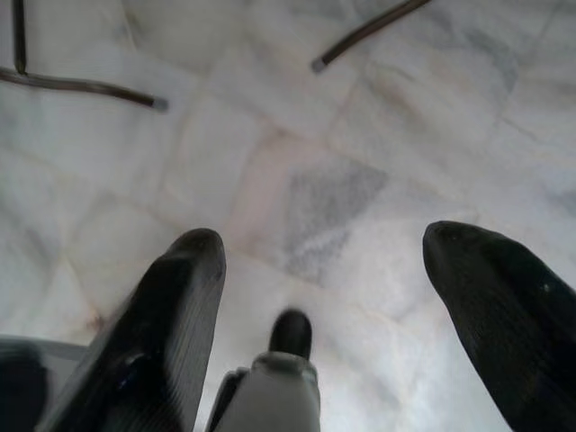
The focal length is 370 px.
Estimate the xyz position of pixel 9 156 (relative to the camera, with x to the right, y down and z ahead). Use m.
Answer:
(-0.601, -0.125, 0.775)

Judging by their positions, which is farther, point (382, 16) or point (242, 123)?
point (242, 123)

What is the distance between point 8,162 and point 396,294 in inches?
32.94

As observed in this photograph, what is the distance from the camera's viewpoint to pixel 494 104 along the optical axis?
702mm

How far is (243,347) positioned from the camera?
634mm

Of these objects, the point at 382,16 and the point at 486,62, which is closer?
the point at 382,16

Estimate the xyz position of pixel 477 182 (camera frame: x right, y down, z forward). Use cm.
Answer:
(35.1, -5.9, 67.1)

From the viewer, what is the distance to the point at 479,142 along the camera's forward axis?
0.686 meters

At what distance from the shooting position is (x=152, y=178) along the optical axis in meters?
0.704

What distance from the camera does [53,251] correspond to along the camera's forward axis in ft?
2.256

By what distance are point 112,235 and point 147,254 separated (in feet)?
0.260

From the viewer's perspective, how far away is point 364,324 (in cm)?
63.4

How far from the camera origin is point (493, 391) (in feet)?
0.250

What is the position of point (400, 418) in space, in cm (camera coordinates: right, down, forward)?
(18.9, 34.5, 60.9)

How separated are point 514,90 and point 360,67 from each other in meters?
0.305

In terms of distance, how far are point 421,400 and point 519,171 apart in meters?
0.451

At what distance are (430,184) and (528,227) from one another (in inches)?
7.45

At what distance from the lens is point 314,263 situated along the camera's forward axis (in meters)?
0.655

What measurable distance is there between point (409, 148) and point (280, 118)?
25.6cm

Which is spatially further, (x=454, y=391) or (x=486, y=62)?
(x=486, y=62)

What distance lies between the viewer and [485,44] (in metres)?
0.733
